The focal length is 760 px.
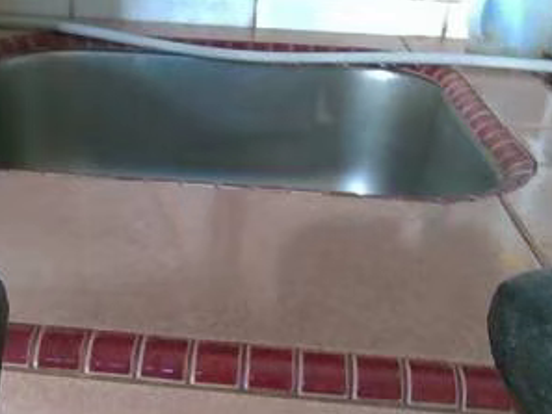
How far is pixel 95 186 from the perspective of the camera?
0.386m

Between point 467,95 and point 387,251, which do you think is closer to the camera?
point 387,251

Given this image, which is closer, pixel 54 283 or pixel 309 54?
pixel 54 283

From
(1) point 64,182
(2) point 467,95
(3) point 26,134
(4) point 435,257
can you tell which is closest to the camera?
(4) point 435,257

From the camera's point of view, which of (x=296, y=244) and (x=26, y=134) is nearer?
(x=296, y=244)

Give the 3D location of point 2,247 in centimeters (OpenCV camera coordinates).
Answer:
(-12.2, 1.8, 32.0)

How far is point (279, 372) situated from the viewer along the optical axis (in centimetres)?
26.3

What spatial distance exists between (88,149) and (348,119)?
0.814ft

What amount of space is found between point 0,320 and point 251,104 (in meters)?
0.623

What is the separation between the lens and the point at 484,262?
1.137 feet

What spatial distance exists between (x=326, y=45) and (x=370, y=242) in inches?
15.64

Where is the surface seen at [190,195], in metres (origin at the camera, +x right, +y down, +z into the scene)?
(-0.045, -0.005, 0.383)

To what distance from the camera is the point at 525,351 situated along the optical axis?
0.320 feet

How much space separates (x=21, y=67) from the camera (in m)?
0.648

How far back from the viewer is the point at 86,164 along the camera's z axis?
709 mm

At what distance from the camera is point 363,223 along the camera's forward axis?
37.1cm

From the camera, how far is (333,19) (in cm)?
76.4

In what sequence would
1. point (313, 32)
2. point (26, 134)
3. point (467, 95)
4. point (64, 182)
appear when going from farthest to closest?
1. point (313, 32)
2. point (26, 134)
3. point (467, 95)
4. point (64, 182)

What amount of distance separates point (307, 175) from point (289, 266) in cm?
41.2

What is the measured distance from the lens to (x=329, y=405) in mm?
261

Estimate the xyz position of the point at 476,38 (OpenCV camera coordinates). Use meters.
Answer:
(0.172, -0.146, 0.680)

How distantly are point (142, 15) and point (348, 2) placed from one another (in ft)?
0.674
